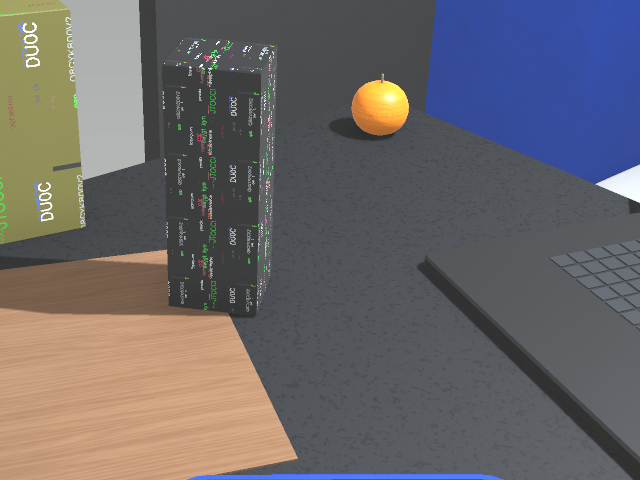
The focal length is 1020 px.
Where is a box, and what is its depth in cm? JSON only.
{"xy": [219, 172], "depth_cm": 74.2}
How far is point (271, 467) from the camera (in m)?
0.647
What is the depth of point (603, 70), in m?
2.449
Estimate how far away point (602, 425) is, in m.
0.683
